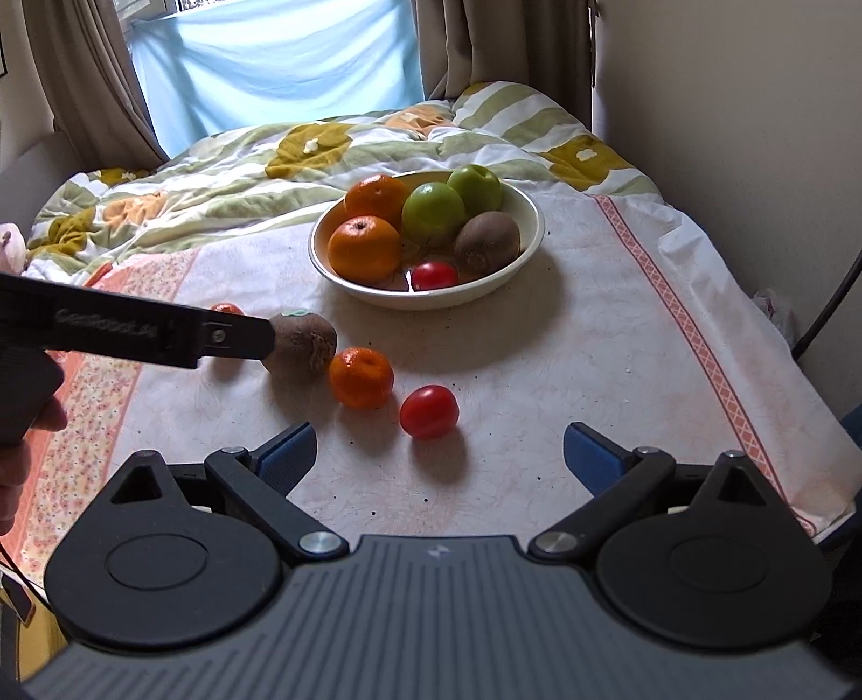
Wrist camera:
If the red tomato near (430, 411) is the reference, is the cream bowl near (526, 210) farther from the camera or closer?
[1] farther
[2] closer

1

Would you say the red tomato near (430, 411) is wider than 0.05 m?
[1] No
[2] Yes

1

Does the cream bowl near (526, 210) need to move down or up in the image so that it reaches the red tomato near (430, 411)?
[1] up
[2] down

2

